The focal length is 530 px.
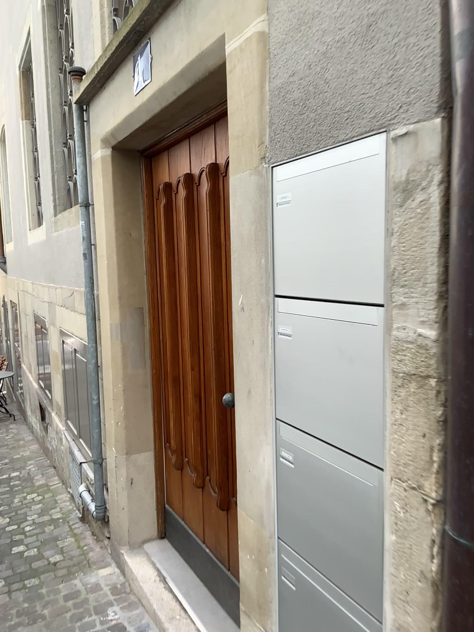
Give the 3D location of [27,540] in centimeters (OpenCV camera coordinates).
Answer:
(-139, 150, 349)

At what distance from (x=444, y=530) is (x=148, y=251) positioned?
2.13m

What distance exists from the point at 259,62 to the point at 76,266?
3.05 meters

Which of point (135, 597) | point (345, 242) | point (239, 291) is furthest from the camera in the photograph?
point (135, 597)

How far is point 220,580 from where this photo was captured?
90.4 inches

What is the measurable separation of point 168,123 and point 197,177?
0.25 meters

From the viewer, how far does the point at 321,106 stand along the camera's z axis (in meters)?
1.11

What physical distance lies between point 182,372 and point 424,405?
5.66 feet

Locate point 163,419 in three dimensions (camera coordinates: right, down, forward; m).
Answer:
(-0.40, 0.56, 2.83)

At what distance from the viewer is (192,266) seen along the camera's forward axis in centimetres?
233

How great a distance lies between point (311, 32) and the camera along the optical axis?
44.3 inches

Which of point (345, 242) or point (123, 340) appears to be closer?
point (345, 242)

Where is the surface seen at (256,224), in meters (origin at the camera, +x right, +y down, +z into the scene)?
(0.05, -0.23, 1.37)

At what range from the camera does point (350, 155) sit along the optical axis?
104 cm

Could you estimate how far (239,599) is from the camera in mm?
1630

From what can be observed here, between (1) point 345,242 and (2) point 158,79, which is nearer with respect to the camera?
(1) point 345,242

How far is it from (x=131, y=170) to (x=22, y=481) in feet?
10.6

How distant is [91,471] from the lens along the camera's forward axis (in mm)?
3377

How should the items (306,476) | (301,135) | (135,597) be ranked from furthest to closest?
(135,597), (306,476), (301,135)

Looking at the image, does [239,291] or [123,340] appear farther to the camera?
[123,340]

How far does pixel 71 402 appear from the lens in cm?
458

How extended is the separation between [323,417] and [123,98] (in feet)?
5.75

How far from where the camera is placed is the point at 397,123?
0.92 m
